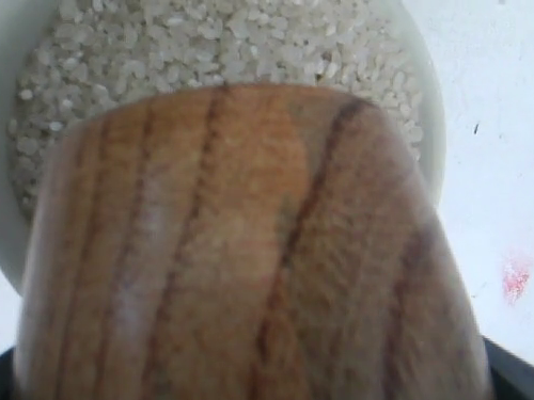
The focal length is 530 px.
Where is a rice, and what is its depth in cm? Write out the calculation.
Location: (106, 53)
Edge pixels: (13, 113), (406, 53)
Apparent size = √((406 − 13)² + (113 − 53)²) = 398 px
Physical size ≈ 9.8 cm
Distance = focal length × physical size / apparent size = 530 × 9.8 / 398 = 13.1 cm
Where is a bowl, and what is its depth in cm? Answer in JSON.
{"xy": [3, 224], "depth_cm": 12.9}
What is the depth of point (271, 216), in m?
0.071
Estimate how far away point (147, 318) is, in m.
0.067
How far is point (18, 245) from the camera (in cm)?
13.2
